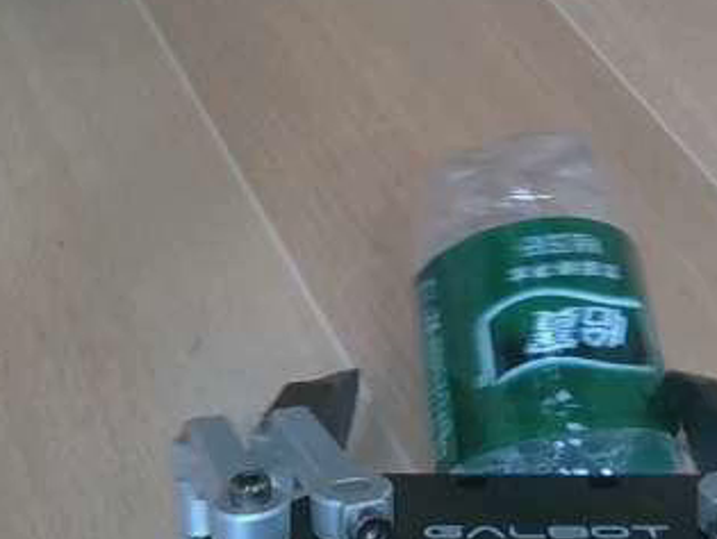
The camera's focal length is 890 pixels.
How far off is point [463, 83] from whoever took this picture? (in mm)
Point [463, 83] sits about 314 mm away.
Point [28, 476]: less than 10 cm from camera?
No
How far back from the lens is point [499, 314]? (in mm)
The depth is 194 mm.
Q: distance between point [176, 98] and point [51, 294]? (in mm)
Close to 79 mm.
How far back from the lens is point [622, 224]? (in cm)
Roughly 28.5 cm.
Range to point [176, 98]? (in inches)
12.1 in, roughly.
